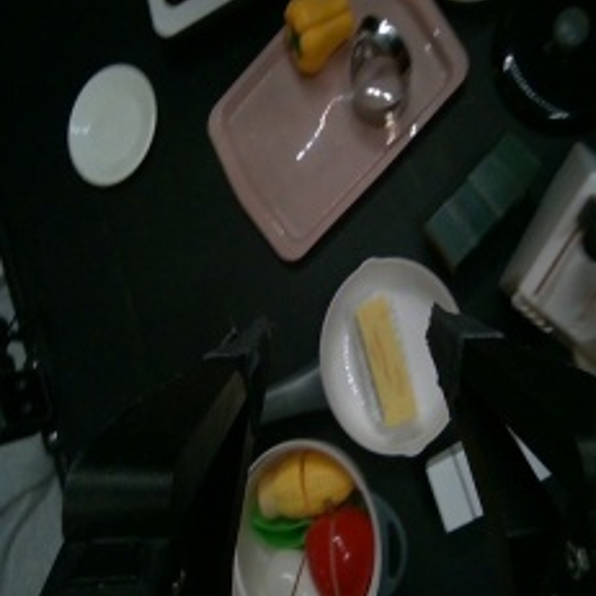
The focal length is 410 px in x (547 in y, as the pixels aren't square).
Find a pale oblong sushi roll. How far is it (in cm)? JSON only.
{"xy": [390, 370], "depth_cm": 32.1}
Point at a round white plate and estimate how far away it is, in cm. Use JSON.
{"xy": [112, 125], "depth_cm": 44.2}
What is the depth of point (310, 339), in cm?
36.8
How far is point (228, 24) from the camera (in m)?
0.438
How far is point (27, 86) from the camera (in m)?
0.473
